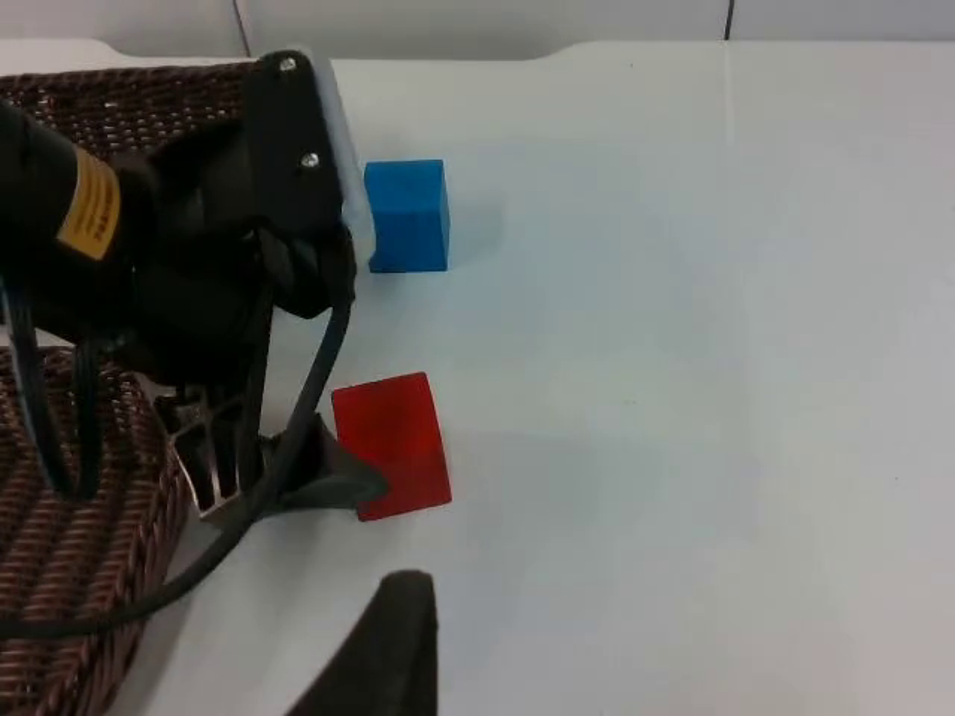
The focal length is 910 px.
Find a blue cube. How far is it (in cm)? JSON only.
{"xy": [406, 217], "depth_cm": 53.7}
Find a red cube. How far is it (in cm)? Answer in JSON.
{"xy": [391, 442], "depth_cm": 42.6}
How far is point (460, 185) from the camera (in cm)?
62.7
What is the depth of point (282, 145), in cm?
29.1
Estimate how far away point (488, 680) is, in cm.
39.8
